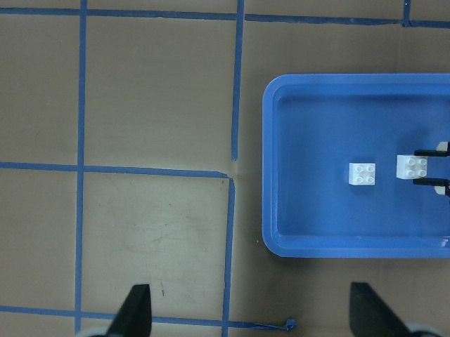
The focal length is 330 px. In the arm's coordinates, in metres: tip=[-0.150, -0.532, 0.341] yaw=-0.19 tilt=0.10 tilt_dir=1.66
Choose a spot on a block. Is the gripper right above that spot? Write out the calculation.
Block: pixel (361, 172)
Spot straight below the gripper: (242, 201)
Error right in the picture ~ 0.174 m
Error up in the picture ~ 0.044 m
Picture right, in the arm's axes = (cos(yaw), sin(yaw)) = (cos(-0.19), sin(-0.19)) = (0.982, -0.189)
Picture up, in the arm's axes = (-sin(yaw), cos(yaw)) = (0.189, 0.982)
Move = error right * picture right + error up * picture up = 0.174 * (0.982, -0.189) + 0.044 * (0.189, 0.982) = (0.179, 0.010) m
Goal = tip + move = (-0.150, -0.532) + (0.179, 0.010) = (0.029, -0.522) m
Length of the move = sqrt(0.179**2 + 0.010**2) = 0.179 m
Lined up (within 0.02 m)? 0.179 >= 0.02, so no
